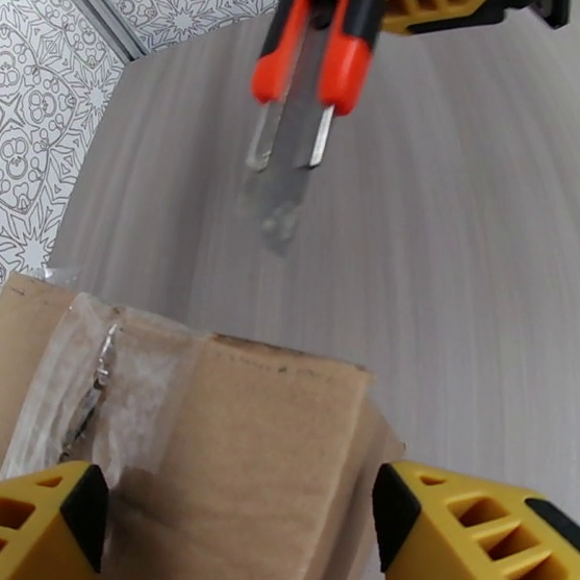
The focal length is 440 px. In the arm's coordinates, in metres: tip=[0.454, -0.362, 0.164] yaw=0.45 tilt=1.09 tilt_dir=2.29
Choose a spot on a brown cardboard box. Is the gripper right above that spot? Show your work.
Brown cardboard box: at (252, 509)
Going straight down, the gripper lands at: (245, 491)
Error right in the image ≈ 0.005 m
Error up in the image ≈ -0.004 m
Image right, in the arm's axes = (cos(yaw), sin(yaw)) = (cos(0.45), sin(0.45)) = (0.900, 0.435)
Image up, in the arm's axes = (-sin(yaw), cos(yaw)) = (-0.435, 0.900)
Move = error right * image right + error up * image up = 0.005 * (0.900, 0.435) + (-0.004) * (-0.435, 0.900) = (0.006, -0.001) m
Goal = tip + move = (0.454, -0.362) + (0.006, -0.001) = (0.460, -0.363) m
Length of the move = sqrt(0.006^2 + (-0.001)^2) = 0.006 m
Lined up (within 0.02 m)? 0.006 < 0.02, so yes
